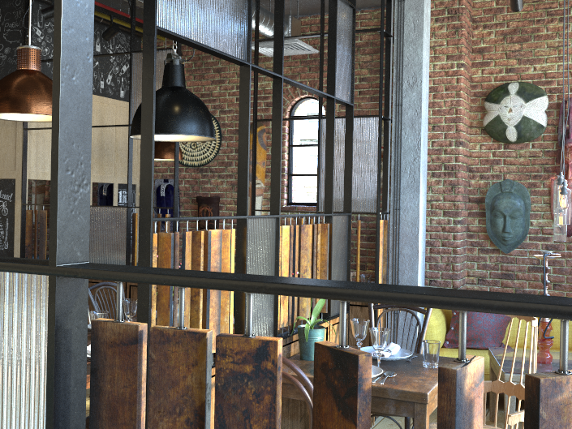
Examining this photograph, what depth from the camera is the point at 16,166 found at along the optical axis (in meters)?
6.22

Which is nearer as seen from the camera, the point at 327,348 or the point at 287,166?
the point at 327,348

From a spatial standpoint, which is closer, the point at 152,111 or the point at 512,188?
the point at 152,111

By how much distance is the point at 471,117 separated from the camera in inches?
251

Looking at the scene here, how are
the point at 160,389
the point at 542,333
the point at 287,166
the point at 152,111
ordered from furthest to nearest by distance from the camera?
the point at 287,166
the point at 542,333
the point at 152,111
the point at 160,389

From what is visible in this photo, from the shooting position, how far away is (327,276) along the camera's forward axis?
13.2 feet

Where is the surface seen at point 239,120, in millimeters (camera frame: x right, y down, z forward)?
(-204, -411, 3105)

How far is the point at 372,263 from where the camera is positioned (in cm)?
676

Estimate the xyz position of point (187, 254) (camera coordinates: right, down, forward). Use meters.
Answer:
(-0.37, 0.15, 2.70)

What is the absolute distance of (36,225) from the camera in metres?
6.13

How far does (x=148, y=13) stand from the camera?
95.6 inches

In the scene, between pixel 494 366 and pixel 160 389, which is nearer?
pixel 160 389

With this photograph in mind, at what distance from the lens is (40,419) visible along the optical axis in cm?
73

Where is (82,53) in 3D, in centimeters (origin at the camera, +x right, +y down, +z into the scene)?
(-21, -17, 73)

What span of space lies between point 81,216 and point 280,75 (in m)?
2.72

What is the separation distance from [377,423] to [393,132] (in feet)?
6.60

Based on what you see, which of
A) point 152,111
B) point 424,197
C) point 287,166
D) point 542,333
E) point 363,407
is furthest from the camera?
point 287,166

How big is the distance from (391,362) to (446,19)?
362cm

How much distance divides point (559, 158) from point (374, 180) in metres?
2.01

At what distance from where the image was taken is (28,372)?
74cm

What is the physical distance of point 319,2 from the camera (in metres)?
6.54

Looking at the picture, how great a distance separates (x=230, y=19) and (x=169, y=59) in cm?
137

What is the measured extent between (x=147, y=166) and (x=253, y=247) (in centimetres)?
89
